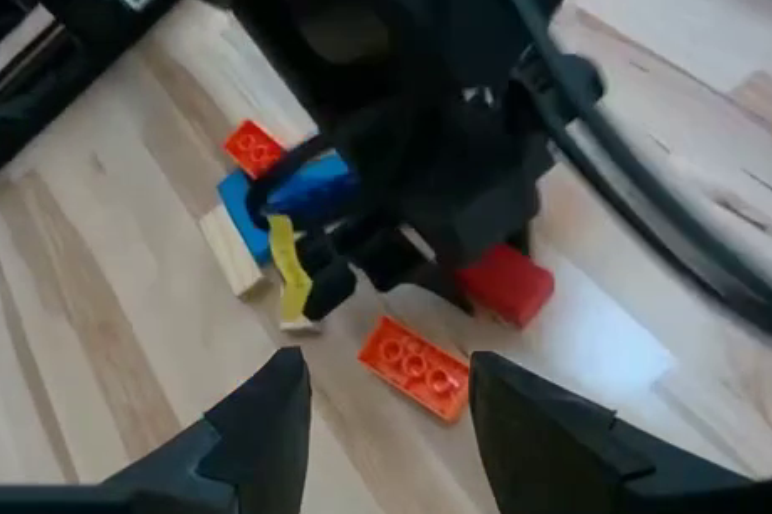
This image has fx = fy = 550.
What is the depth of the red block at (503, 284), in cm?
29.7
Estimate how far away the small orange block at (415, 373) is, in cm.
32.0
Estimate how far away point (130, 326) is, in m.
0.427
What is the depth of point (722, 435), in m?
0.266
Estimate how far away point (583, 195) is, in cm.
33.1
